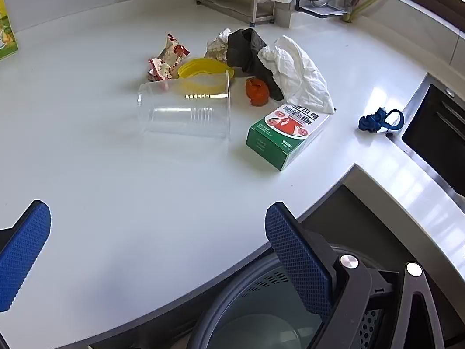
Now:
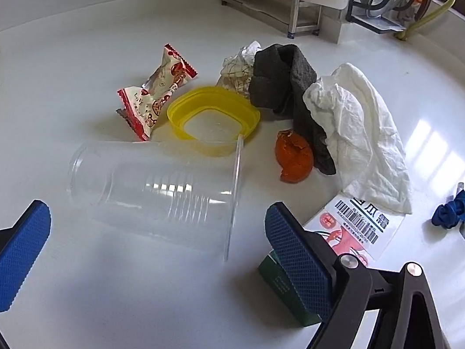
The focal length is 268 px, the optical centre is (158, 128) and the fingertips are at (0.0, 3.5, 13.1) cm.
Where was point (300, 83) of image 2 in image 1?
[256, 49]
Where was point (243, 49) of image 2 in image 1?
[220, 34]
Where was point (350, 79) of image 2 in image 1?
[285, 43]
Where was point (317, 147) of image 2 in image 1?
[270, 84]
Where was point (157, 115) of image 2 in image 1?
[171, 75]
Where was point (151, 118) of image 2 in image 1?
[168, 77]
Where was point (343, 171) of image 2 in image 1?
[286, 92]
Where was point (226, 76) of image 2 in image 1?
[210, 51]
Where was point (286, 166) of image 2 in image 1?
[253, 96]
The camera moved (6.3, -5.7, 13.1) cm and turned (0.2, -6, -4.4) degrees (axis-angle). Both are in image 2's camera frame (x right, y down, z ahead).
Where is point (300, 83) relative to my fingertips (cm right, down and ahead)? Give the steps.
Match in image 1: (256, 49)
Lens distortion: too large to triangulate
Depth ≈ 18.2 cm
Right of the camera ≈ 10.8 cm
Down from the camera ≈ -3.4 cm
Offset = (right, down, depth) - fingertips = (10.8, -3.4, 18.2) - (0.0, 3.5, 13.1) = (10.8, -6.9, 5.1) cm
Between the fingers? no
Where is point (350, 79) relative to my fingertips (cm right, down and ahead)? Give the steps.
Match in image 1: (285, 43)
Lens distortion: too large to triangulate
Depth ≈ 15.2 cm
Right of the camera ≈ 13.6 cm
Down from the camera ≈ -3.5 cm
Offset = (right, down, depth) - fingertips = (13.6, -3.5, 15.2) - (0.0, 3.5, 13.1) = (13.6, -7.0, 2.1) cm
Between the fingers? no
